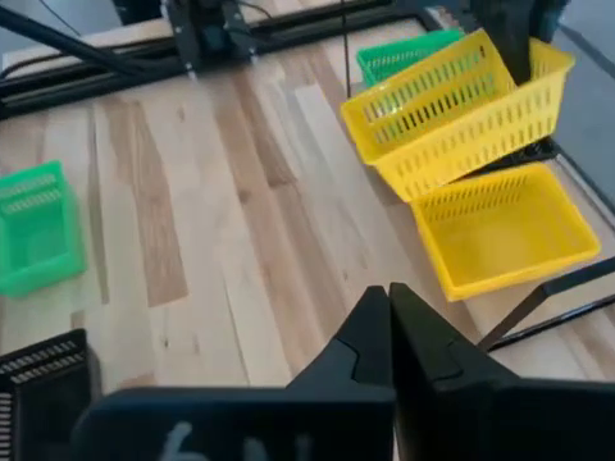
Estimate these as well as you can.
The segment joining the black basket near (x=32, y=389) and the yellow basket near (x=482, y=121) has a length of 518 mm.
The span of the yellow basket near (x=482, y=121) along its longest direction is 176 mm.
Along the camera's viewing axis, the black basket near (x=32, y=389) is 436 mm out.
